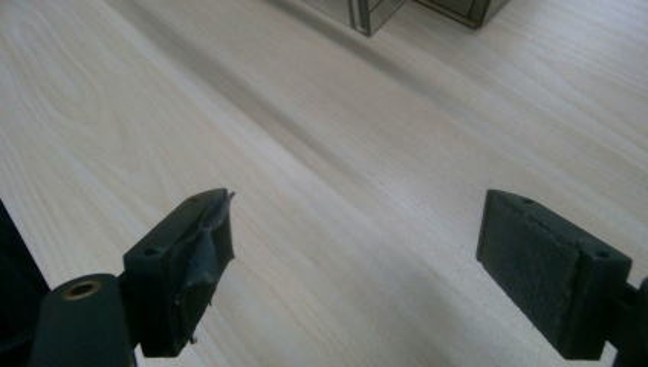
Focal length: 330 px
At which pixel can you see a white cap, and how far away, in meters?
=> No white cap in this image.
Work out how far the box seen at (375, 16) is from the camera's viewpoint. In meters, please. A rough figure will do. Leave out the unit.
=> 0.20
0.4 m — is the spot at pixel (469, 26) closer than that to the camera? Return a boolean.
=> True
How far into the scene is the spot at pixel (121, 219), counting from the camera? In meters, please. A rough figure will do. Leave out the unit.
=> 0.16
